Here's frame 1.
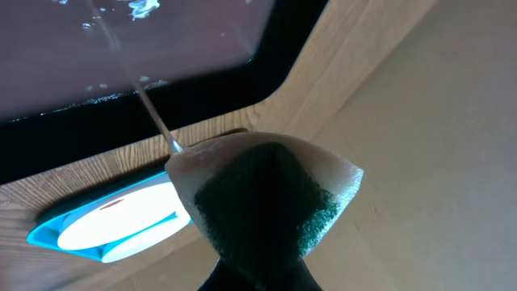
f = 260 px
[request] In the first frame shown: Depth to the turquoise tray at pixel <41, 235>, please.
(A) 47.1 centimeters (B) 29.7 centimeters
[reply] B
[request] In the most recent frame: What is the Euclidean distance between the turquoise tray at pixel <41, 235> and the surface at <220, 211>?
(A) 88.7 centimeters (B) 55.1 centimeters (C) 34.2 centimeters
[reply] C
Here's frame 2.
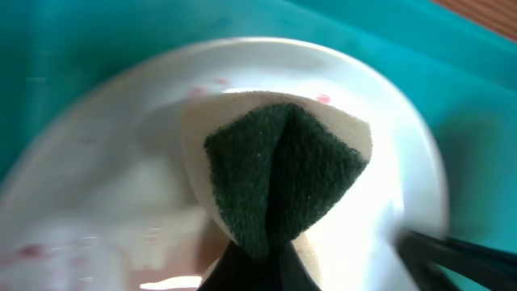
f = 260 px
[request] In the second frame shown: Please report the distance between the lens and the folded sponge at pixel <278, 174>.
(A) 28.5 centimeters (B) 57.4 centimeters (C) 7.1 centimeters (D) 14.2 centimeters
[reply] C
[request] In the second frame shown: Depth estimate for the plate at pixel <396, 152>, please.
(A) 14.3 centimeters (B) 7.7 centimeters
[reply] A
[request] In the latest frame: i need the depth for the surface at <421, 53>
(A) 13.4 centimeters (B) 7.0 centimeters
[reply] A
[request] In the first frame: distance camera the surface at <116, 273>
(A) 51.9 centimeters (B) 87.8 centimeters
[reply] B
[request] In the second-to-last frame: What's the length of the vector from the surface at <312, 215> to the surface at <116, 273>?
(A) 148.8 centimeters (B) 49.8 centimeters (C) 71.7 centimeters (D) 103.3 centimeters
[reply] D
